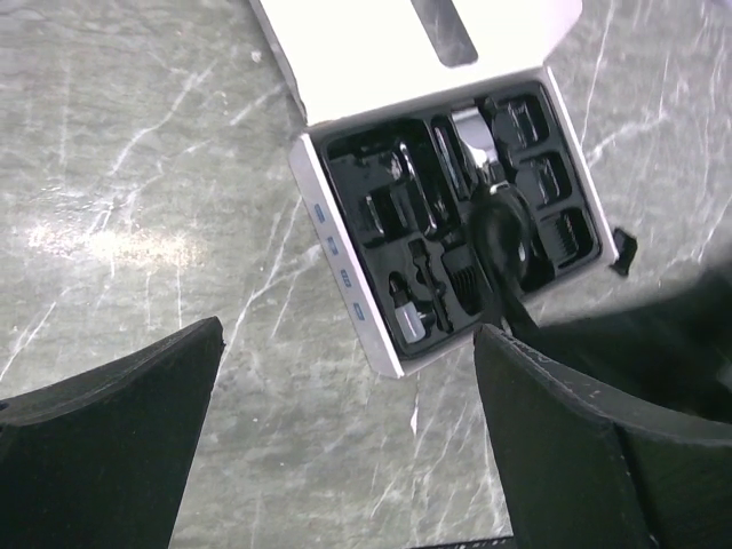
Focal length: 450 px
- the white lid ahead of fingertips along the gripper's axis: 29.1 centimetres
